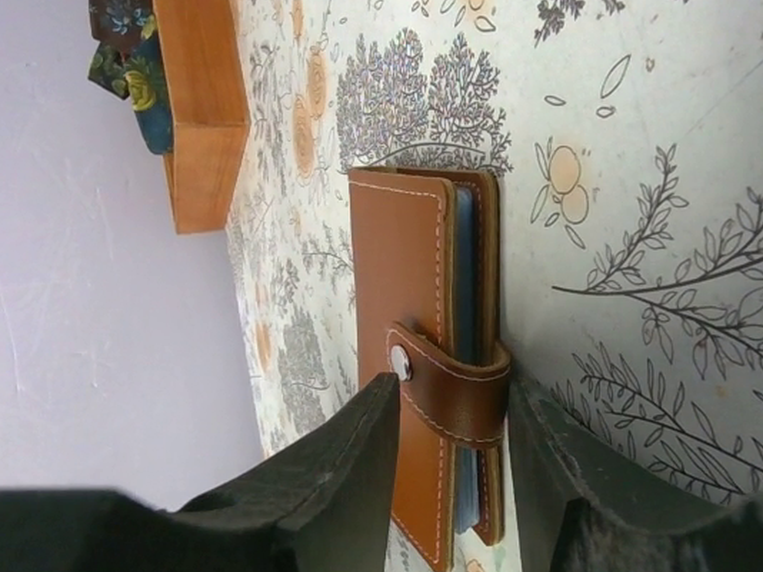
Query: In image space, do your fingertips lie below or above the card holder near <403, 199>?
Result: Below.
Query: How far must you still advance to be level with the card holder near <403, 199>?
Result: 1.7 inches.
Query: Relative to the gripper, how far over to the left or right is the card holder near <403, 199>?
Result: Left: 0.5 inches.
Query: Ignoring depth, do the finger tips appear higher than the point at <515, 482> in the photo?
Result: Yes.
